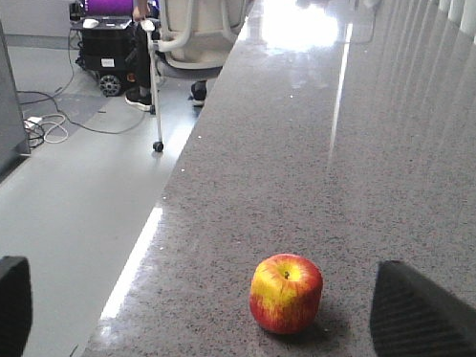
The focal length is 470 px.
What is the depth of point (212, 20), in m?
2.243
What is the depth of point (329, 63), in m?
1.201
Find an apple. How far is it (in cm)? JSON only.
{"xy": [287, 280], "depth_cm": 44.7}
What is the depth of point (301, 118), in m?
0.922
